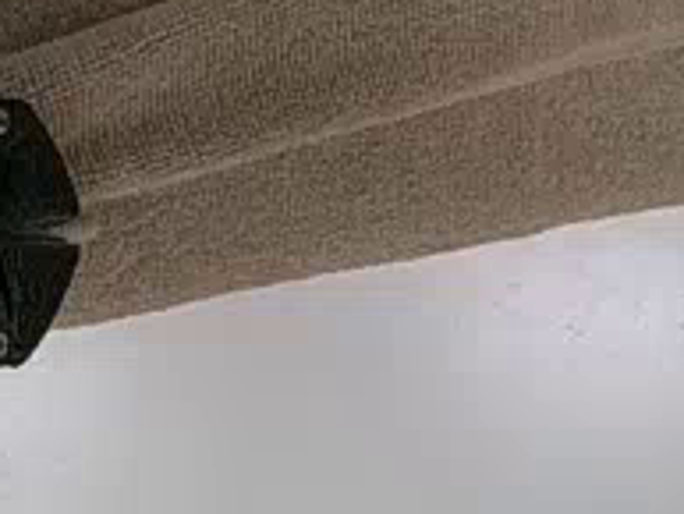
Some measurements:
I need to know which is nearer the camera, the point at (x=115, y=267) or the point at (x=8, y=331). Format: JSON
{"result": "point at (x=8, y=331)"}

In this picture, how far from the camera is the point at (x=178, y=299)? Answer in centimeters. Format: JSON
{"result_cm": 25.3}

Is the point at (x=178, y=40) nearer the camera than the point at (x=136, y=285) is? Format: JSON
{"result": true}

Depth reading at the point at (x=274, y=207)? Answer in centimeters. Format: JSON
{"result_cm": 25.1}

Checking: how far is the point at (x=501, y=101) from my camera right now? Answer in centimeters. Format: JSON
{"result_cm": 26.3}

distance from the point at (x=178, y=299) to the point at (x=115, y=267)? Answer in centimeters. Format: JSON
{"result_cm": 2.4}

